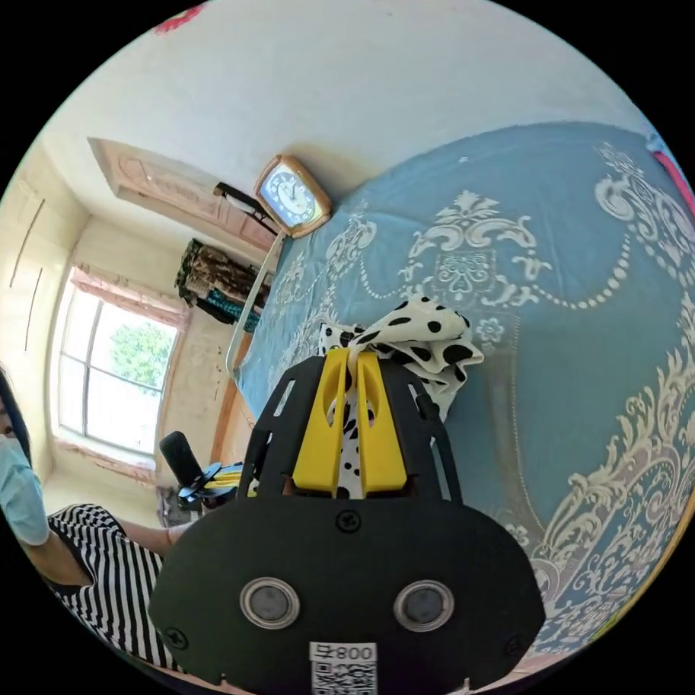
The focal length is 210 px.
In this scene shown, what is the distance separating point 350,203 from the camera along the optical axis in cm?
77.7

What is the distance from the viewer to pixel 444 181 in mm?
425

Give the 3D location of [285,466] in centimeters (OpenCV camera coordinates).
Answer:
(-2.0, 3.8, 6.1)

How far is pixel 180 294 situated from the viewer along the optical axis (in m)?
2.037

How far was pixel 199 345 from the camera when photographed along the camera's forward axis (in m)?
2.876

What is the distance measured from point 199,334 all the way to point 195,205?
2.030 metres

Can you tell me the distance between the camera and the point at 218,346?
3.071m

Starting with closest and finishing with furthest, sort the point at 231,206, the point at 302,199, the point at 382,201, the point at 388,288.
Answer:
the point at 388,288, the point at 382,201, the point at 302,199, the point at 231,206

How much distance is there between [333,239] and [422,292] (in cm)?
54.5

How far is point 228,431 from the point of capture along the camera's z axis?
3.312 meters

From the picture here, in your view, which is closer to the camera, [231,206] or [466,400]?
[466,400]

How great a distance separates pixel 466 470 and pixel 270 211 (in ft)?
4.536

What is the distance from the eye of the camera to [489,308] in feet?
0.934

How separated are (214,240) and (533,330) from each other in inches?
104.57

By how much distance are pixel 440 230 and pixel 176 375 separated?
12.492 ft

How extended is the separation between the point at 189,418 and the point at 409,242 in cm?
405.0

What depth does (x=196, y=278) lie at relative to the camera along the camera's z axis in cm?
199.3

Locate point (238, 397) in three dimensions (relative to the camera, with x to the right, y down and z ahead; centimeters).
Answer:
(-184.1, 82.8, 326.4)

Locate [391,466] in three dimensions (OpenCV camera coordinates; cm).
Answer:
(1.4, 3.9, 6.2)

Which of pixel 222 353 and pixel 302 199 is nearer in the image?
pixel 302 199

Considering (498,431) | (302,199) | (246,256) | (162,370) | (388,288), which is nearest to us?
(498,431)

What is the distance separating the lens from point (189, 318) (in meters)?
2.708

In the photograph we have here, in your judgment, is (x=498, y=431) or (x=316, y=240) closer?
(x=498, y=431)
